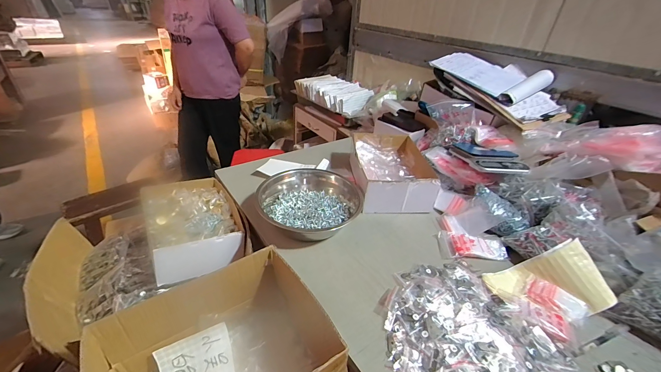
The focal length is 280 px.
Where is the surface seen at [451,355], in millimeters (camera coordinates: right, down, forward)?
(184, 257, 431)

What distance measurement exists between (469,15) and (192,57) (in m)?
1.286

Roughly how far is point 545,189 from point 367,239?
0.461 m

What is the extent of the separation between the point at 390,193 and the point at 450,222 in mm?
170

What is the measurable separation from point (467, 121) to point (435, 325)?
669 millimetres

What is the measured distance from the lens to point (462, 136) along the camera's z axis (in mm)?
890

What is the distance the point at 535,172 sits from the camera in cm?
70.4

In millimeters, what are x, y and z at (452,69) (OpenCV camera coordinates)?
(416, -399, 972)

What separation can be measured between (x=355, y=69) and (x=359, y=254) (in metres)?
1.324

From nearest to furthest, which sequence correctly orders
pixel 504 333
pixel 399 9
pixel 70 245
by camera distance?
pixel 504 333
pixel 70 245
pixel 399 9

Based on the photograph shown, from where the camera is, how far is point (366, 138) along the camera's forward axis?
3.038 ft

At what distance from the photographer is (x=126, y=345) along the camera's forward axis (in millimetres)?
464

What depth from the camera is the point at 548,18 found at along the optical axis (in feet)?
2.933

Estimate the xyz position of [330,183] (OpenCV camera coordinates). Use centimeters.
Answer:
(0.0, -0.7, 73.8)

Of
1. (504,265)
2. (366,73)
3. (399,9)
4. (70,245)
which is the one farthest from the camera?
(366,73)

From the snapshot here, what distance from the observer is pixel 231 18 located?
54.75 inches

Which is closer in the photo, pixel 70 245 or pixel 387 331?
pixel 387 331

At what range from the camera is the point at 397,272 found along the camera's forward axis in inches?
23.11

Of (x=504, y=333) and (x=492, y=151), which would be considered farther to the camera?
(x=492, y=151)

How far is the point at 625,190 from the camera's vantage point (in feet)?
2.201

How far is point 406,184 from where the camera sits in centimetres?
69.5

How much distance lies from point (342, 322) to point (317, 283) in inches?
3.40

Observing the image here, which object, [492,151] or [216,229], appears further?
[492,151]
